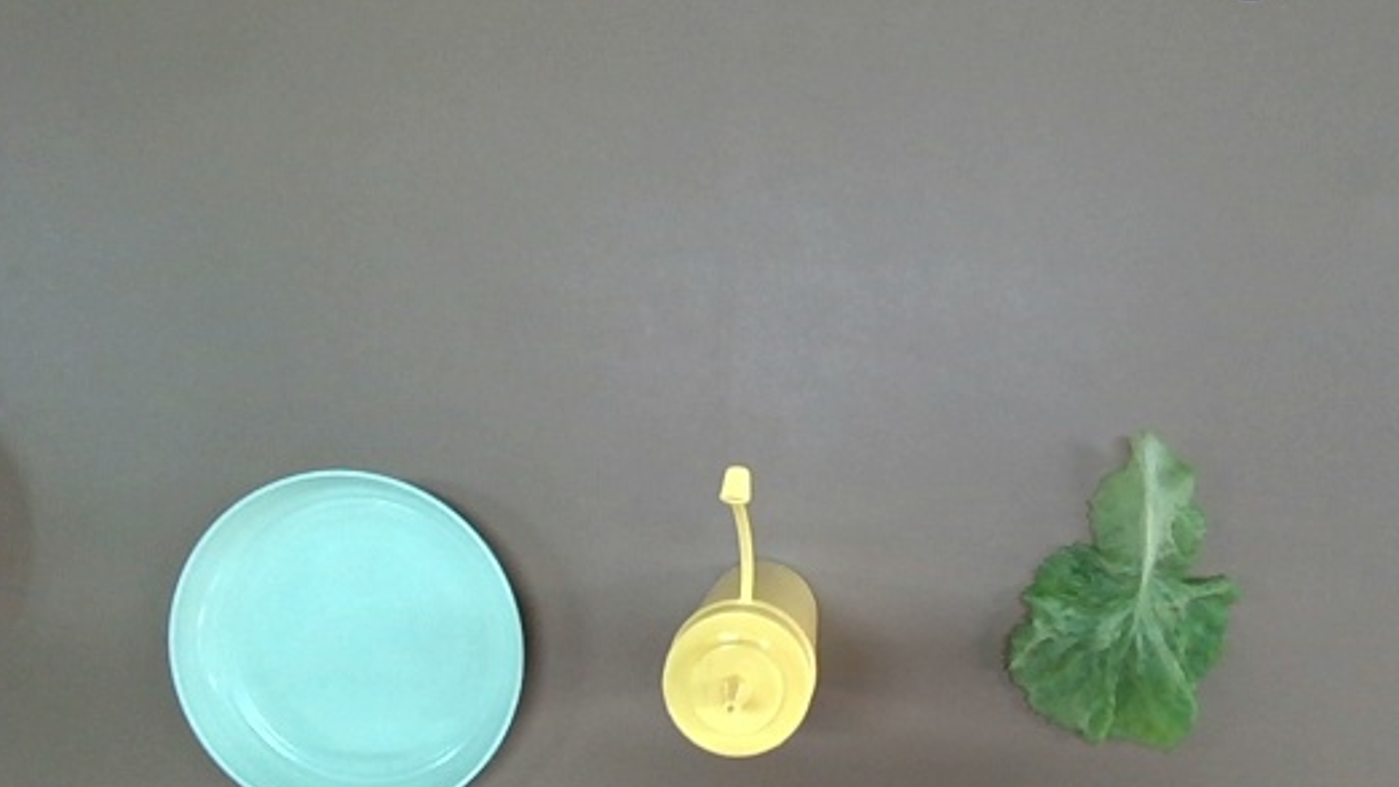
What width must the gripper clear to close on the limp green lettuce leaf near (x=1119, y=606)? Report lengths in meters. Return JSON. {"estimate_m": 0.109}
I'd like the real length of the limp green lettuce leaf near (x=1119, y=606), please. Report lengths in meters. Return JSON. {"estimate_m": 0.162}
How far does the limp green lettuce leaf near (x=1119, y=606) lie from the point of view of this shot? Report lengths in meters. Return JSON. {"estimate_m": 0.564}
